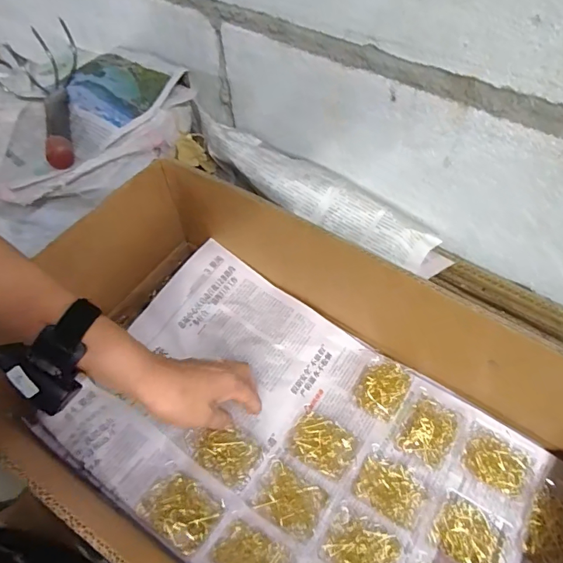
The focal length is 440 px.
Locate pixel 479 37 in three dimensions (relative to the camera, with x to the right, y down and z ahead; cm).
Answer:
(16.8, -20.4, 36.5)

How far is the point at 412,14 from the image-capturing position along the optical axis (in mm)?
390

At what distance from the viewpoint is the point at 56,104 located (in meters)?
0.599

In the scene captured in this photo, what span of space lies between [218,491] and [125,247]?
0.984 feet

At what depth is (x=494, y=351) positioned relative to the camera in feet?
1.407

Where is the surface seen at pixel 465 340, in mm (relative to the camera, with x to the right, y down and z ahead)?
(189, 62, 440)

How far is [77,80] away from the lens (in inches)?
24.33

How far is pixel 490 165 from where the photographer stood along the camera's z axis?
1.433ft

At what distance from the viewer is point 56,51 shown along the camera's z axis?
0.780 m

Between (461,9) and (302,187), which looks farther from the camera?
(302,187)

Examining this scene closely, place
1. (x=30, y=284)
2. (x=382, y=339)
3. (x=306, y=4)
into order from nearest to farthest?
(x=30, y=284) → (x=306, y=4) → (x=382, y=339)

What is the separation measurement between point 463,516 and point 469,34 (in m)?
0.450

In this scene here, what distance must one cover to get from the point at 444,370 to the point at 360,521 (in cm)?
18.8

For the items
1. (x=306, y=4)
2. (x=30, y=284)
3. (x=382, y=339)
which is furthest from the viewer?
(x=382, y=339)

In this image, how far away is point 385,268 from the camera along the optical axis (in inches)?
16.83

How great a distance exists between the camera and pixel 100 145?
502 mm

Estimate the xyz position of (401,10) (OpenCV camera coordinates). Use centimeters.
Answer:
(10.9, -24.3, 39.4)

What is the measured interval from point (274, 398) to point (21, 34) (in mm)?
789

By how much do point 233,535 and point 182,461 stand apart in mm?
89

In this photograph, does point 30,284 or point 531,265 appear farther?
point 531,265

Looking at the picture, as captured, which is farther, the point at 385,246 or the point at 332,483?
the point at 385,246

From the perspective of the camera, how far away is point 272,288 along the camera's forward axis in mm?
577

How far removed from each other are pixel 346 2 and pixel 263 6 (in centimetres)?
10.0
